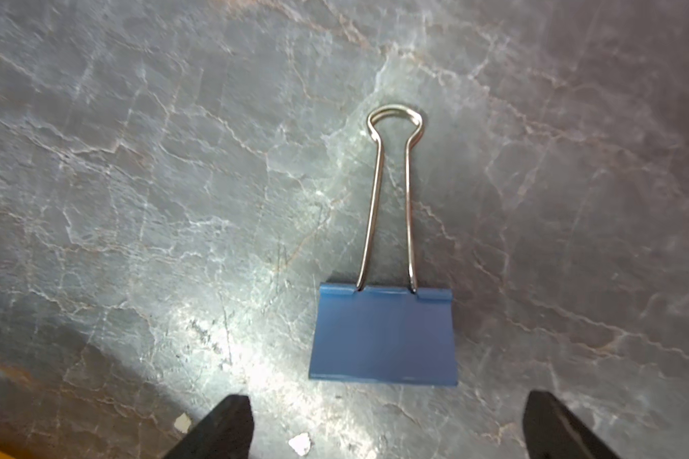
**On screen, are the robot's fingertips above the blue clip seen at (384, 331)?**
no

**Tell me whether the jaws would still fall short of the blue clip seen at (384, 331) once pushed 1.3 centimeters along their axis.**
yes

